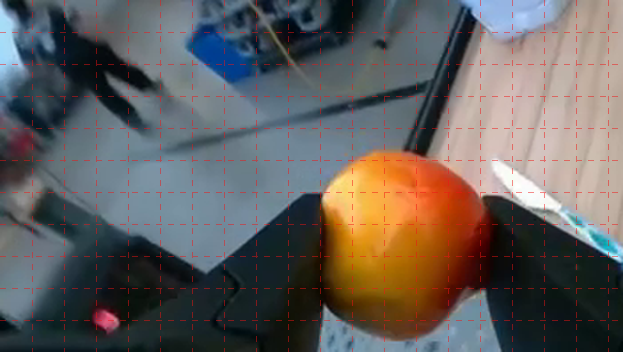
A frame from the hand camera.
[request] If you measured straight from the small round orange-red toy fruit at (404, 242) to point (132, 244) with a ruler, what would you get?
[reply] ~2.39 metres
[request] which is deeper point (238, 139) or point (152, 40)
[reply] Point (152, 40), by depth.
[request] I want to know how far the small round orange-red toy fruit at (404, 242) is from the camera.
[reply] It's roughly 0.09 metres from the lens.
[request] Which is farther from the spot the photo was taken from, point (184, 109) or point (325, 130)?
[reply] Point (184, 109) is farther.
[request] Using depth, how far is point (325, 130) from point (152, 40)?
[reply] About 3.34 metres apart.
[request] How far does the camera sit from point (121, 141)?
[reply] That's 5.34 metres.
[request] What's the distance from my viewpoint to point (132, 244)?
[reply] About 2.35 metres from the camera.
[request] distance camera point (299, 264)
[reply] Depth: 0.08 metres.
